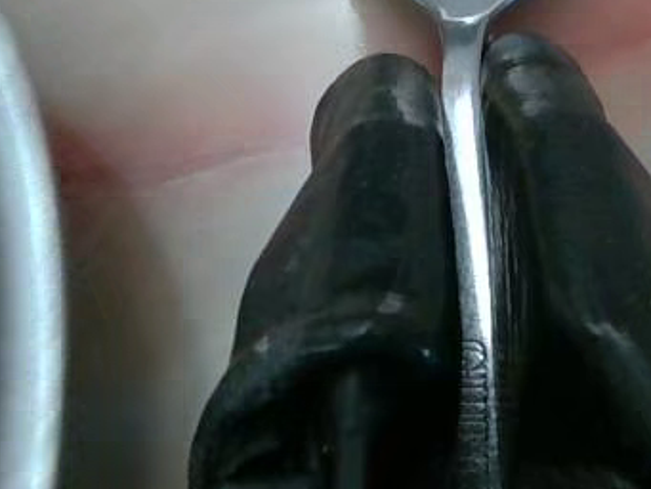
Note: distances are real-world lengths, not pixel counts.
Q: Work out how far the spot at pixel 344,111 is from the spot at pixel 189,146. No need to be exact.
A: about 1 in
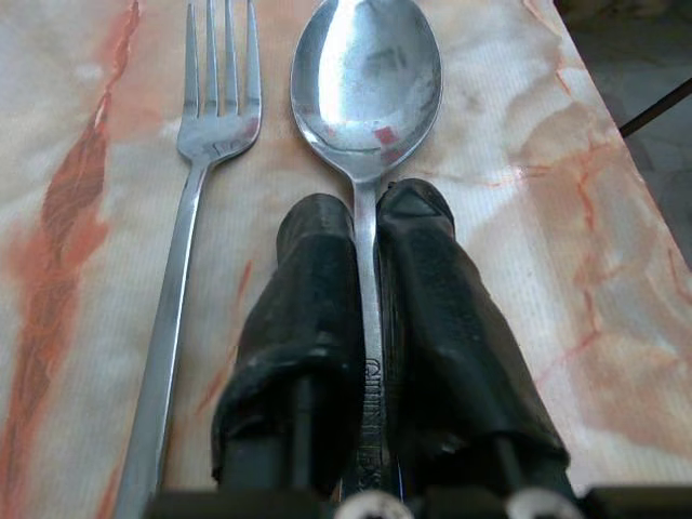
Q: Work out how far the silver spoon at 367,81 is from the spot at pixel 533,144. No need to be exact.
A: about 2 in
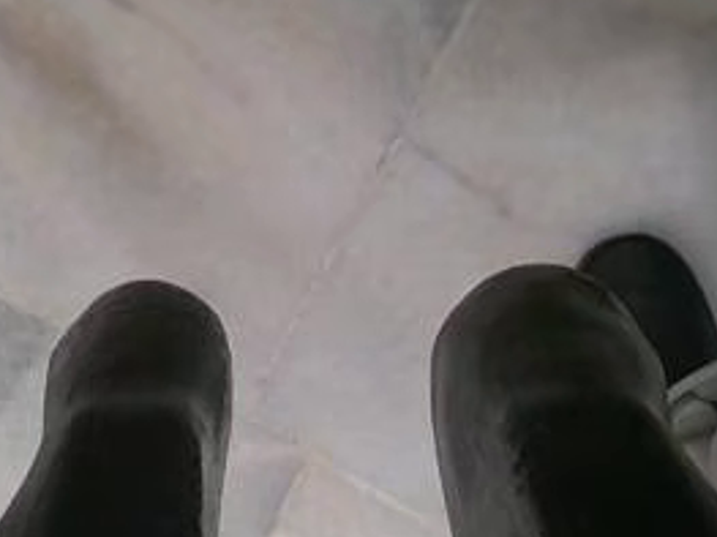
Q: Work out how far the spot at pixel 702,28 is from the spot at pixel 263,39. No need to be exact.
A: about 9 in
